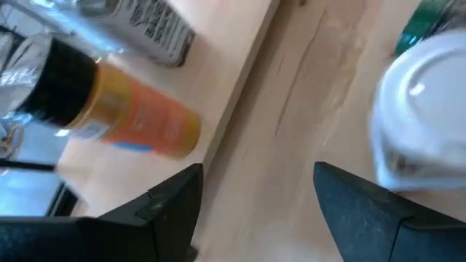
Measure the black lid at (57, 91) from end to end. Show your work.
Real span ≈ 3.7 cm
Edge pixels: (43, 121), (78, 51)
Apparent span = √((78 - 43)² + (121 - 51)²) = 78 px
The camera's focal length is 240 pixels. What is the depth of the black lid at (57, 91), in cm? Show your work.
Distance from the camera = focal length × real span / apparent span = 240 × 3.7 / 78 = 11.4 cm
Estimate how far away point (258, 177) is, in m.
0.203
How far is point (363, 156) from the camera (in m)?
0.170
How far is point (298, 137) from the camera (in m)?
0.197
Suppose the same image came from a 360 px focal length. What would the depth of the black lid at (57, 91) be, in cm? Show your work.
Distance from the camera = focal length × real span / apparent span = 360 × 3.7 / 78 = 17.1 cm
